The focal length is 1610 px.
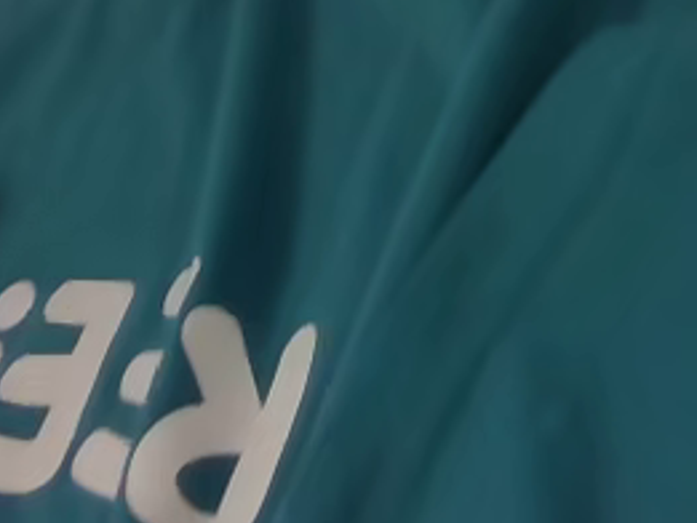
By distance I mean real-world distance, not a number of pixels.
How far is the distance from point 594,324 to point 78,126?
205 millimetres

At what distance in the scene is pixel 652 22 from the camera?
31.4 cm

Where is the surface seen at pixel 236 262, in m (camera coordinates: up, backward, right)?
(0.000, -0.358, -0.024)

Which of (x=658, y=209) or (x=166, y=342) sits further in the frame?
(x=166, y=342)

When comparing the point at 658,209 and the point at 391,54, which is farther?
the point at 391,54

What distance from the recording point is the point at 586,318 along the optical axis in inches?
11.07

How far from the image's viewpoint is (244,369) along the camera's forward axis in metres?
0.34

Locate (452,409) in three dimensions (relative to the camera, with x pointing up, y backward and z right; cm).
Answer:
(-2.6, -28.7, 1.8)

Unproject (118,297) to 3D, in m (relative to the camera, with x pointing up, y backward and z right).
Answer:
(-0.008, -0.392, -0.054)

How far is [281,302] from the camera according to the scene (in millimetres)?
351

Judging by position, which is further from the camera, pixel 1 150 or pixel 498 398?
pixel 1 150

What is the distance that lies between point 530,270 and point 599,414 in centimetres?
3.5

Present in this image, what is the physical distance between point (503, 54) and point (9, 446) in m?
0.15

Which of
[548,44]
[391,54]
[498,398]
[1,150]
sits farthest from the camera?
[1,150]

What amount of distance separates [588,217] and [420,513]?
0.06 m

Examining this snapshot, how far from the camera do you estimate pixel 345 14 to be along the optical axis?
1.285ft

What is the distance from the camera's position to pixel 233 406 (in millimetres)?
338

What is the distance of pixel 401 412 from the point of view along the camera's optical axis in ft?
0.96

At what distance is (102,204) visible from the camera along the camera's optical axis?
41.7 cm

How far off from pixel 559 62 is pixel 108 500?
133 mm

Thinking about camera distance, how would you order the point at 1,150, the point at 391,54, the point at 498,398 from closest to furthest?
the point at 498,398
the point at 391,54
the point at 1,150

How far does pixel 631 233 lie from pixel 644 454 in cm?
4.5

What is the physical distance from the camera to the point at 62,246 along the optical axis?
41.9 cm
